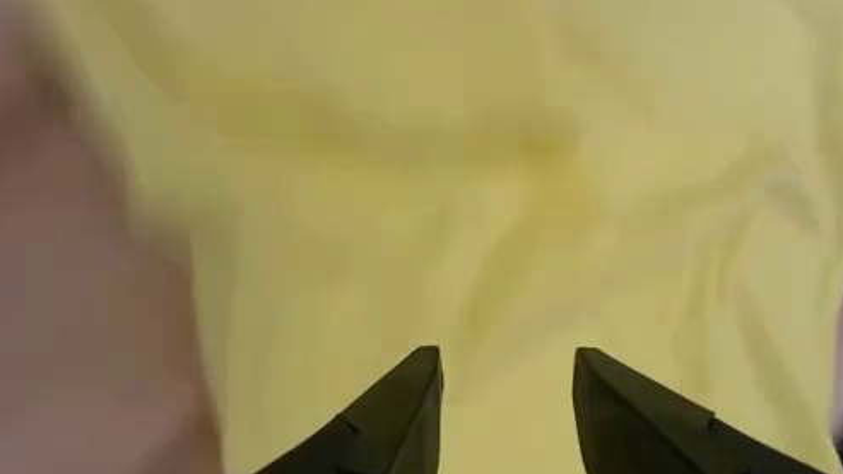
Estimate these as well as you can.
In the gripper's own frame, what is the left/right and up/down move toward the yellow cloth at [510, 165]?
0.5 centimetres right / 2.6 centimetres up.
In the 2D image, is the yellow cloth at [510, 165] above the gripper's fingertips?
Yes.
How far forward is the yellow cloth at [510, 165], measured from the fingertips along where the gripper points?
About 10.9 centimetres.
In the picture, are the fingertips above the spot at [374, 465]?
Yes.
